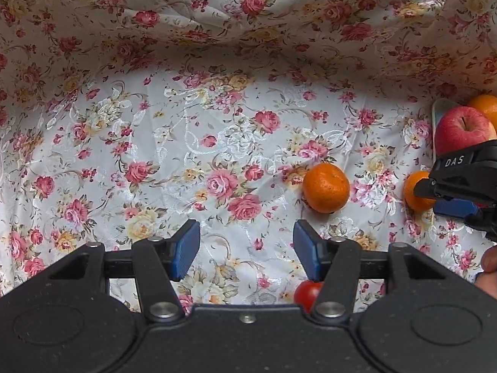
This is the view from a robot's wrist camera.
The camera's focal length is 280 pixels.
Which has the lower depth value, the apple located at column 461, row 127 or the floral cloth located at column 141, row 73?
Answer:
The apple
How much is the width of the small round orange mandarin located at column 325, row 182?
Answer:
4.0 cm
What distance is there between the apple located at column 461, row 127 and the tomato located at column 306, row 293?
Answer:
22.2 cm
How far is the small round orange mandarin located at column 325, row 182 away from the floral cloth located at column 141, row 73?
Answer:
22.7 cm
